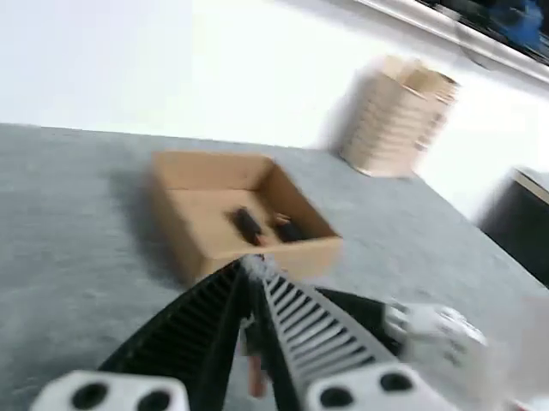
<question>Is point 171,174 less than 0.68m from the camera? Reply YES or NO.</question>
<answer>YES</answer>
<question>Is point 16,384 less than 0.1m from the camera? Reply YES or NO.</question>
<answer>NO</answer>
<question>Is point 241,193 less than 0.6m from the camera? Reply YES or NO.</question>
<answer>YES</answer>
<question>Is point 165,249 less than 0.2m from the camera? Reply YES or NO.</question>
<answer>NO</answer>
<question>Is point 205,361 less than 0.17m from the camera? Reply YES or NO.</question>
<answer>YES</answer>
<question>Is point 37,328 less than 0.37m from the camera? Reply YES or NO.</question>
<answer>YES</answer>
